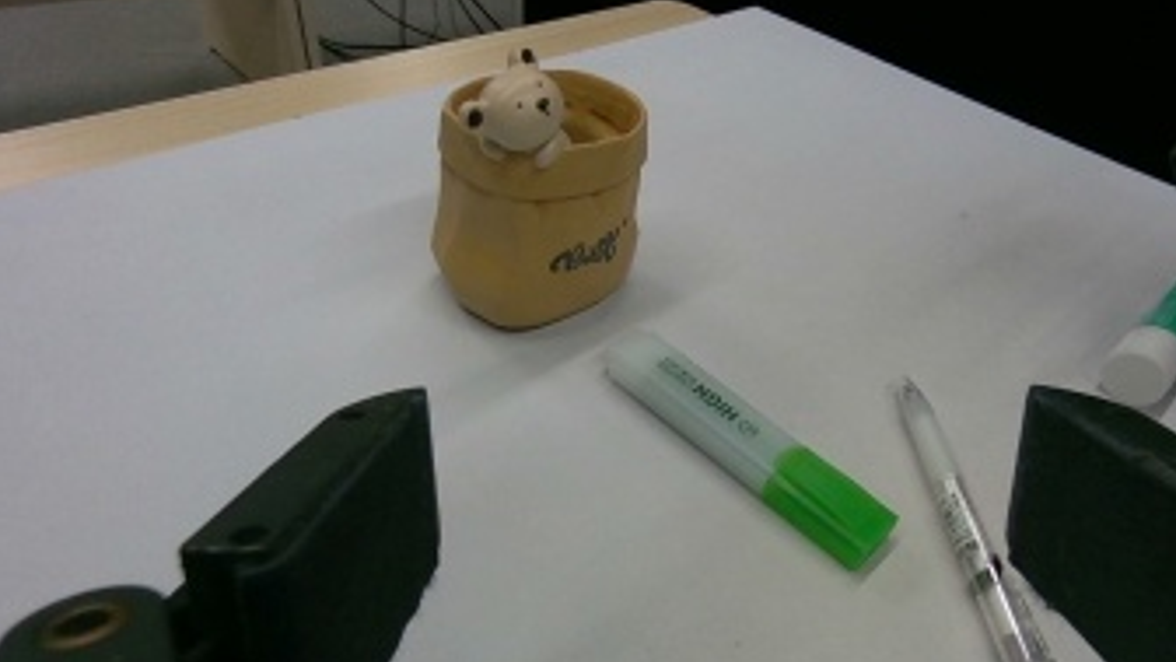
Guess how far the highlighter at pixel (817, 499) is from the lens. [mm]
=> 248 mm.
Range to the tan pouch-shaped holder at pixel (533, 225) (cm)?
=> 27.5 cm.
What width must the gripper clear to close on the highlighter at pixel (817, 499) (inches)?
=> 0.9 in.
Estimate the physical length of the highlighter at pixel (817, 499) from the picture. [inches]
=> 4.6 in.
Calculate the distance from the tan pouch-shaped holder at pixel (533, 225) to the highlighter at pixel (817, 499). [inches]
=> 5.4 in.
